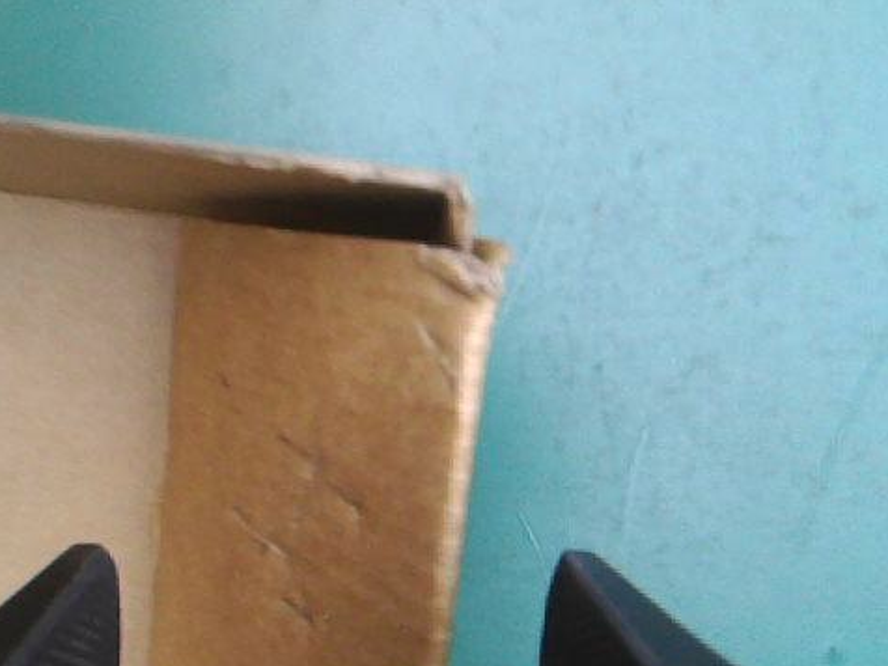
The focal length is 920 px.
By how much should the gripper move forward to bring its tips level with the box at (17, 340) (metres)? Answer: 0.111 metres.
